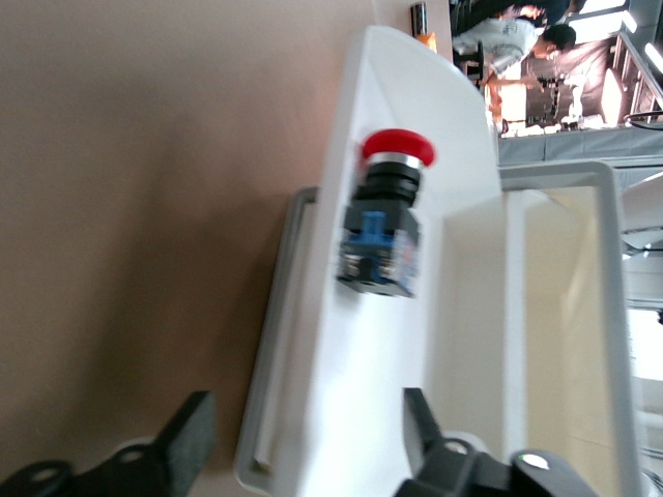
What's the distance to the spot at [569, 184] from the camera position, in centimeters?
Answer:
32.2 centimeters.
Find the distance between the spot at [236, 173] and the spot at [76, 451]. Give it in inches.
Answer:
8.7 inches.
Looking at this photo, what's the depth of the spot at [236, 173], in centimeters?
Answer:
33.9 centimeters.
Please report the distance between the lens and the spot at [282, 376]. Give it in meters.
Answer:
0.355 meters.
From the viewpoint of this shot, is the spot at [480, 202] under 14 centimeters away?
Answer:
No.
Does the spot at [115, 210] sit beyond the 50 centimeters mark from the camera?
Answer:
No.
